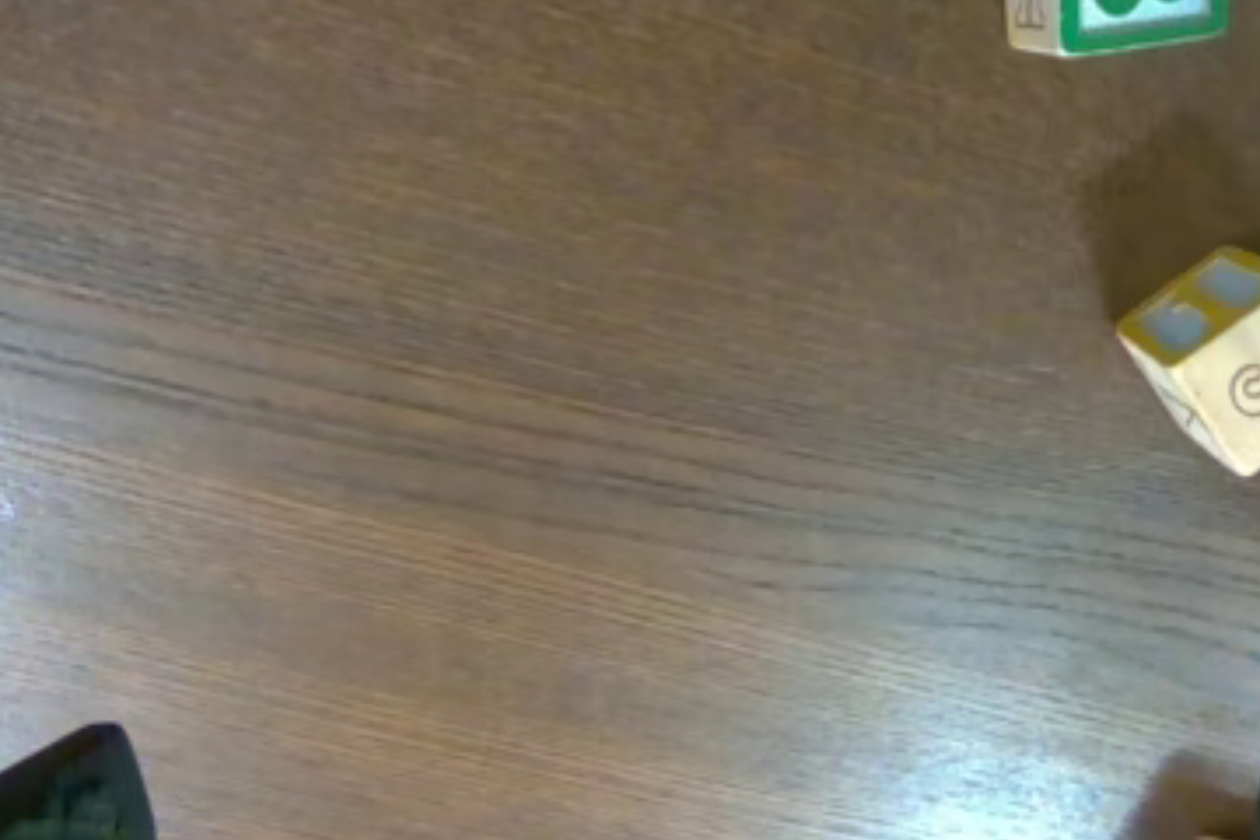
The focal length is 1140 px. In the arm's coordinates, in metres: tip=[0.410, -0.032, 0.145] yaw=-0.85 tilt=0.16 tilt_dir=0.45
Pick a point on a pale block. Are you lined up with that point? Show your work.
Pale block: pixel (1237, 348)
Where the gripper would land: (678, 323)
Offset right in the picture ~ 0.106 m
Offset up in the picture ~ 0.003 m
Picture right, in the arm's axes = (cos(yaw), sin(yaw)) = (cos(-0.85), sin(-0.85)) = (0.660, -0.751)
Picture up, in the arm's axes = (-sin(yaw), cos(yaw)) = (0.751, 0.660)
Move = offset right * picture right + offset up * picture up = 0.106 * (0.660, -0.751) + 0.003 * (0.751, 0.660) = (0.072, -0.078) m
Target = tip + move = (0.410, -0.032) + (0.072, -0.078) = (0.482, -0.110) m
Distance to move = sqrt(0.072**2 + (-0.078)**2) = 0.106 m
Lined up (within 0.02 m)? 0.106 >= 0.02, so no
